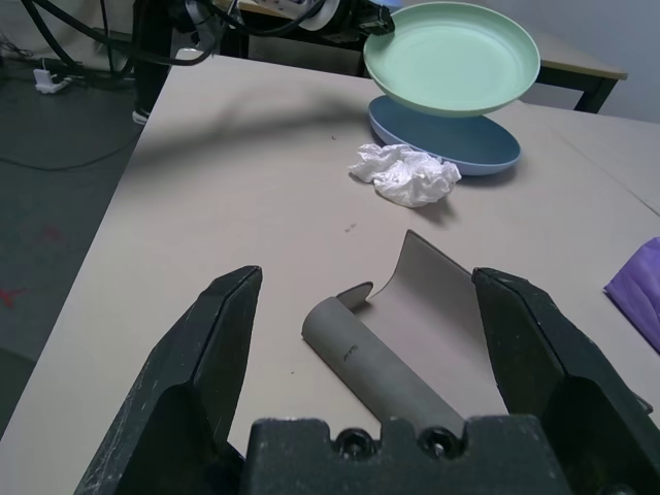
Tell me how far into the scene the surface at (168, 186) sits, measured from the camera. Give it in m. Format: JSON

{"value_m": 0.327}

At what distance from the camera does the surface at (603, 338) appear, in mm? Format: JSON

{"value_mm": 295}

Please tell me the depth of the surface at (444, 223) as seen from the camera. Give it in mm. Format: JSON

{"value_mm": 373}

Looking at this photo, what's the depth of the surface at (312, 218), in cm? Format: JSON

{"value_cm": 33.5}

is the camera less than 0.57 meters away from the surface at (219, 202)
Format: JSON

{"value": true}

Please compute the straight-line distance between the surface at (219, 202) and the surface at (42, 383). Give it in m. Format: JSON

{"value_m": 0.176}

